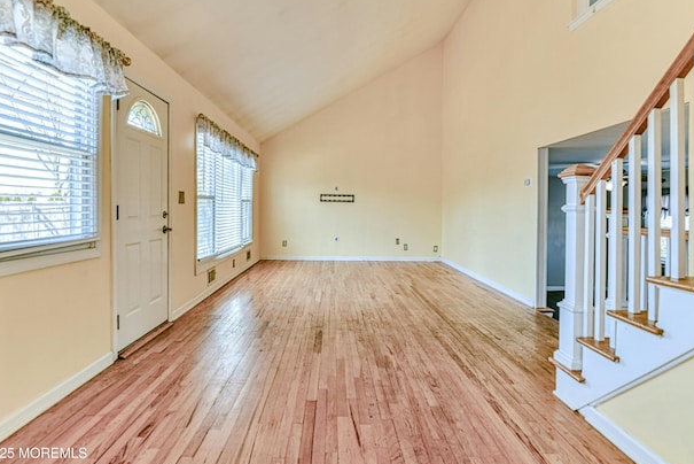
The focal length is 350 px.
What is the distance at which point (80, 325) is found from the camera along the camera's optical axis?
2045 millimetres

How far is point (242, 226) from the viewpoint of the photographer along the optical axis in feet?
19.5

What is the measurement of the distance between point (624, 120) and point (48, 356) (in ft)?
13.5

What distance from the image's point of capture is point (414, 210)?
7.27 meters

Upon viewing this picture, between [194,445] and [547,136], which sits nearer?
[194,445]

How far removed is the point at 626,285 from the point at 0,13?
362 cm

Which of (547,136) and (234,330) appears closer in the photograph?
(234,330)

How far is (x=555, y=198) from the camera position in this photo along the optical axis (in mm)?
5973

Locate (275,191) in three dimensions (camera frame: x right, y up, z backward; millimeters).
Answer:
(-1485, 845, -7183)

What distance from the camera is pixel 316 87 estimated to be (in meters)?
5.54

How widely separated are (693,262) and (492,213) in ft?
8.82

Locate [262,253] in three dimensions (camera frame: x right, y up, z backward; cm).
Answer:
(-179, -45, -725)

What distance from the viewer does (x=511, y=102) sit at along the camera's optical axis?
4360 mm

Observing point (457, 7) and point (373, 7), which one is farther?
point (457, 7)

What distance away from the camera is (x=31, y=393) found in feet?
5.63

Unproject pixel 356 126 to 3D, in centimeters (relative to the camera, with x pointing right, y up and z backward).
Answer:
(18, 217, -718)

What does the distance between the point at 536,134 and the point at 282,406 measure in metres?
3.70

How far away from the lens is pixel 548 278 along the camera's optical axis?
5696 millimetres

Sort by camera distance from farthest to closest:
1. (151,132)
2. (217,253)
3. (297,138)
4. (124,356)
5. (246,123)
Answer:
(297,138) > (246,123) > (217,253) > (151,132) > (124,356)

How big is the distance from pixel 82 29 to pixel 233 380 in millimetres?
2178

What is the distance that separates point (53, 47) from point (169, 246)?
187 cm

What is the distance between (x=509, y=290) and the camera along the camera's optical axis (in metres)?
4.40

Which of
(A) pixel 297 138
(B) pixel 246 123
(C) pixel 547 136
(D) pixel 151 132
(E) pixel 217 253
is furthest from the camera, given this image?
(A) pixel 297 138
